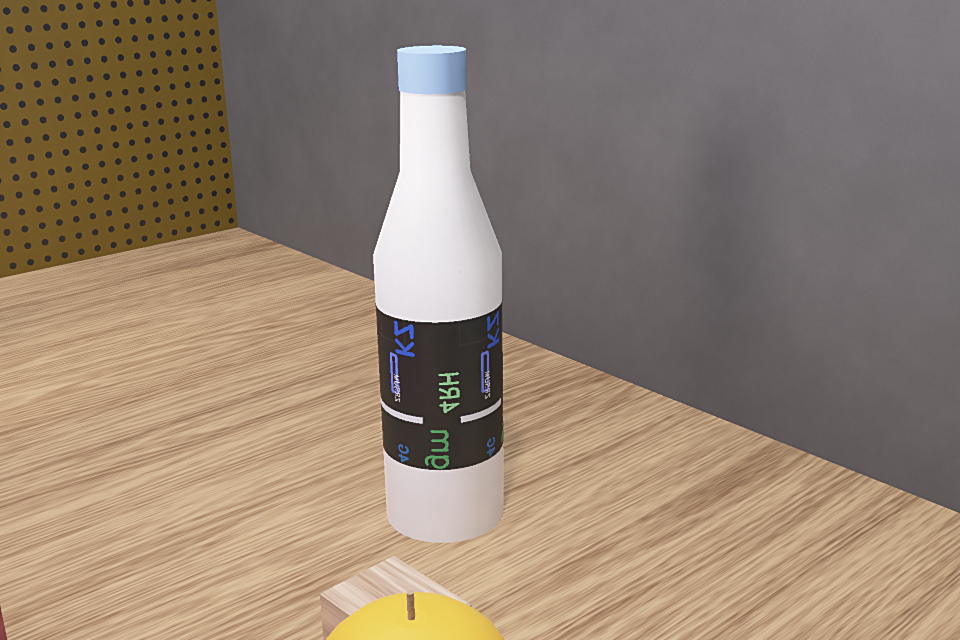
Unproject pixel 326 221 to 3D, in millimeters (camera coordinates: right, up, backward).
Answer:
(-134, 86, -926)

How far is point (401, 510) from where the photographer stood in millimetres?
519

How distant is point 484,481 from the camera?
0.514 m

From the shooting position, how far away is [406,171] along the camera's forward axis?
0.472m

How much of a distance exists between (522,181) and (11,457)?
14.27 inches

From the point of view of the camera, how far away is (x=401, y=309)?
1.570 ft

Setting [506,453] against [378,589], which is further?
[506,453]

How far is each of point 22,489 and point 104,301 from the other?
12.09 inches

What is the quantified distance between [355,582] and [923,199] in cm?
32.1

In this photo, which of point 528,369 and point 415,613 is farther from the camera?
point 528,369

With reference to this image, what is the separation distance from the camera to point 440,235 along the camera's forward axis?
0.467 meters

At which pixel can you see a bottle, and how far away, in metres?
(439,317), 0.475 metres

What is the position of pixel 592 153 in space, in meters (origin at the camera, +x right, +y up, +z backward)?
(0.071, 0.105, -0.666)

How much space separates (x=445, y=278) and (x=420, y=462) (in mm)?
93

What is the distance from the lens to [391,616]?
35.1cm

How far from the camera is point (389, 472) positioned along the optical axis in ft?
1.706

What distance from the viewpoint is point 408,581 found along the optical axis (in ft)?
1.457

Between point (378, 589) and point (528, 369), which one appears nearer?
point (378, 589)
